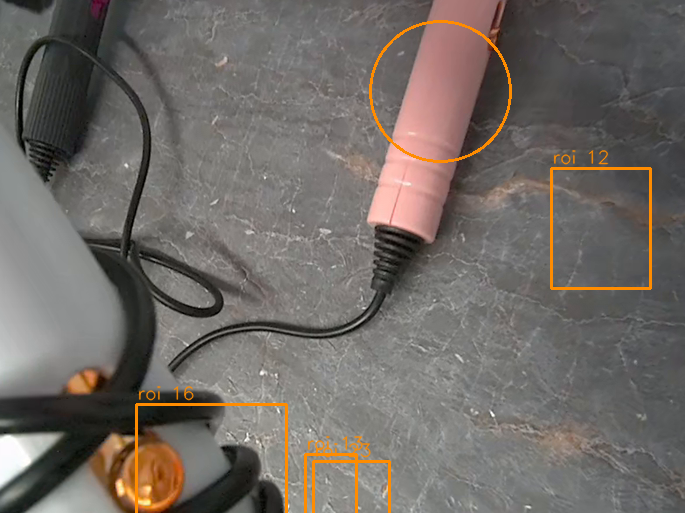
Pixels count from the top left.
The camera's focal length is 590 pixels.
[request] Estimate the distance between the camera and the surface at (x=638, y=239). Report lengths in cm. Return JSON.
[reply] {"answer_cm": 27.2}
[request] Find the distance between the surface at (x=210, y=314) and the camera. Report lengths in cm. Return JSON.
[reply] {"answer_cm": 33.0}
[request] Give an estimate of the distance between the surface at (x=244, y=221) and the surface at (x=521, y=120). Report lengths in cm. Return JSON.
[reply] {"answer_cm": 15.7}
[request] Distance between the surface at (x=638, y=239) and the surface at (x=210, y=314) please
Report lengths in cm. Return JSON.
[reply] {"answer_cm": 21.7}
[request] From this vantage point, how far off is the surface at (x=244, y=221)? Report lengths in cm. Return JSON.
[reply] {"answer_cm": 34.5}
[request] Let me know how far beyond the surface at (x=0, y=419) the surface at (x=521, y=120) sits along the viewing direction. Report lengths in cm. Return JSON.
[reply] {"answer_cm": 23.2}
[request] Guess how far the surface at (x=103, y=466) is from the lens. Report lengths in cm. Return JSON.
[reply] {"answer_cm": 8.1}
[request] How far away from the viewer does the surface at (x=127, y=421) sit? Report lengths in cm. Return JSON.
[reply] {"answer_cm": 8.1}
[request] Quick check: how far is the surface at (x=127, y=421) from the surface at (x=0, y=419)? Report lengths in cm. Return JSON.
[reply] {"answer_cm": 1.7}
